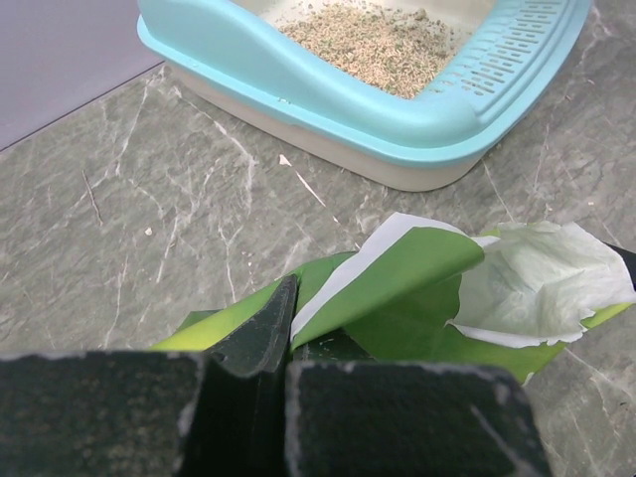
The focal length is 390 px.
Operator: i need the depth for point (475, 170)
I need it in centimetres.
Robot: About 41.4 cm
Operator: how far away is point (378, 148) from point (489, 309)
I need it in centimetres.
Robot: About 18.8 cm
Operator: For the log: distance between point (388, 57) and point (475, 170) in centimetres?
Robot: About 18.9 cm
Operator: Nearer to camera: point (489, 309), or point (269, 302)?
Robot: Point (269, 302)
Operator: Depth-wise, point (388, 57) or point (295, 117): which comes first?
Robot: Point (295, 117)
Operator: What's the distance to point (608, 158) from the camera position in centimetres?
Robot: About 39.5 cm
